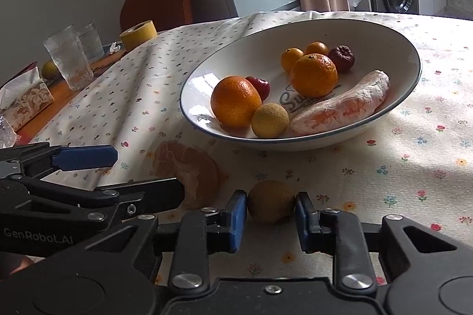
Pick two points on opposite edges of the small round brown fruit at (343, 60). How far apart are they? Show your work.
Actual size ≈ 2.5 cm
Opposite edges: (335, 47), (350, 69)
Size in pixels = √((350 - 335)² + (69 - 47)²) = 27 px
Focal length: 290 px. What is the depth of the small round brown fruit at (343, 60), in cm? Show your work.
Distance = focal length · actual size / size in pixels = 290 · 2.5 / 27 = 26.9 cm
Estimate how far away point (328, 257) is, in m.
0.141
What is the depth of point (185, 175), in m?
0.192
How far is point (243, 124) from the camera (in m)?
0.220
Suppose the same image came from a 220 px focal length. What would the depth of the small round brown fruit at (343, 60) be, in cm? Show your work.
Distance = focal length · actual size / size in pixels = 220 · 2.5 / 27 = 20.4 cm
